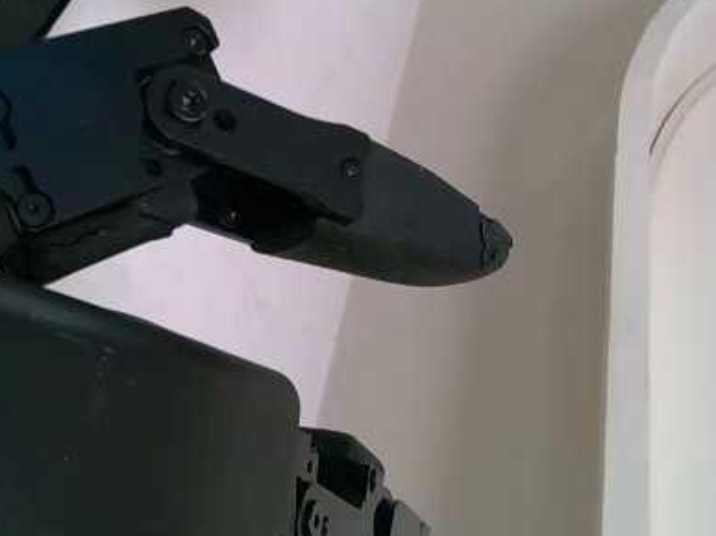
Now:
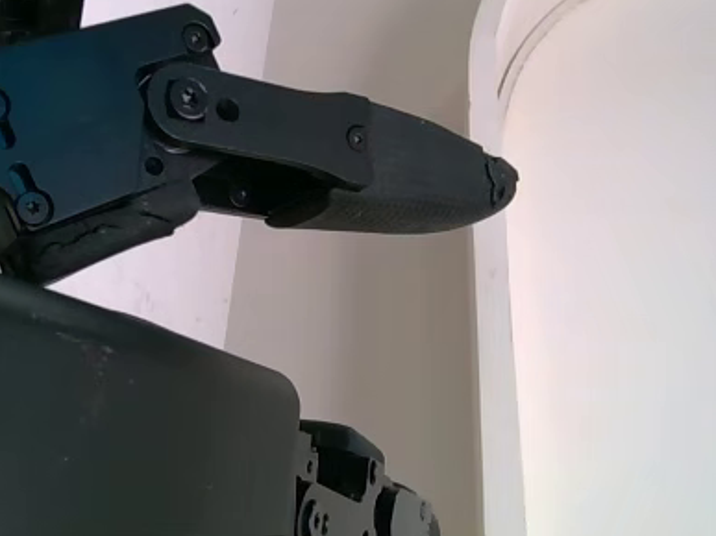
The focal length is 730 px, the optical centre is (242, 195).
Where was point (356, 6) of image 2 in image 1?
[502, 45]
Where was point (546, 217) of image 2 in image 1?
[700, 277]
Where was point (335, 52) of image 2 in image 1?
[476, 90]
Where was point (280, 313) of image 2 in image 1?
[394, 348]
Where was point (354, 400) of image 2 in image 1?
[465, 447]
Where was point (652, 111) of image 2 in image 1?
out of view
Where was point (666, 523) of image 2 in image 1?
out of view
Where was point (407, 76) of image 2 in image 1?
[552, 118]
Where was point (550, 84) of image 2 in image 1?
[714, 135]
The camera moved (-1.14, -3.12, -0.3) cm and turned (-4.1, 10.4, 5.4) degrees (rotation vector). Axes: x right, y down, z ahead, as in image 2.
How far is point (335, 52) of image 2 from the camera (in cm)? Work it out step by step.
Same point in image 1: (476, 90)
Lens distortion: small
Without the rotation = (476, 90) rotated by (4.1, -10.4, -5.4) degrees = (326, 26)
Disparity in y = 26 - 52 = -26 px
Pixels from centre = 26 - 195 = -169 px
Depth = (focal length * move down - pixels from centre * move ahead) / disparity = (730 * (-3.12) - (-169) * (-0.3)) / (-26) = (-2277.6 - 50.7) / (-26) = -2328.3 / (-26) = 89.6 cm
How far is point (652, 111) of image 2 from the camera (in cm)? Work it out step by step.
Same point in image 1: out of view, so can't triangulate
Estimated depth: about 79.3 cm
